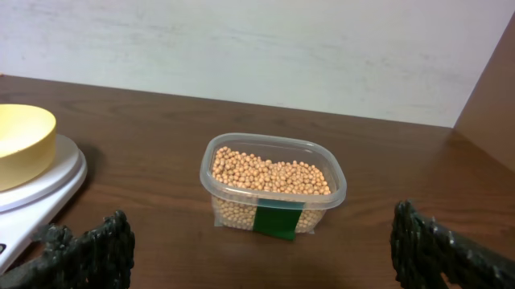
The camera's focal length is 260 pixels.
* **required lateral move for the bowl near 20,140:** Left
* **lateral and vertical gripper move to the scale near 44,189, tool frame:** Left 21.8 centimeters and down 8.3 centimeters
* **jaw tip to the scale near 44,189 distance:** 27.8 centimeters
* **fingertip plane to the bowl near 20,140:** 20.2 centimeters
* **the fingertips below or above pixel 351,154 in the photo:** Below
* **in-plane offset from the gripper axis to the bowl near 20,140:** Left 27.4 centimeters and down 5.1 centimeters
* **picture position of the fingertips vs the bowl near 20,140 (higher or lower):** Lower
